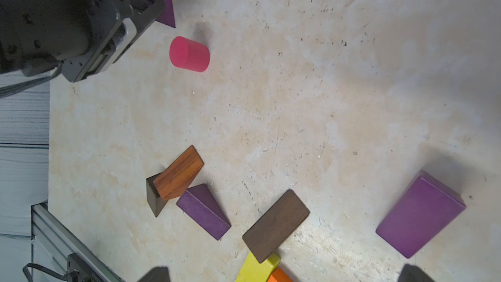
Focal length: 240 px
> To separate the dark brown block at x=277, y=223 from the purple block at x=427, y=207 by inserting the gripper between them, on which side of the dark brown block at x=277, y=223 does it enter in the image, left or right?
right
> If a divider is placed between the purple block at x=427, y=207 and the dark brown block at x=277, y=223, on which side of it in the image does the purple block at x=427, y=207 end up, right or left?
right
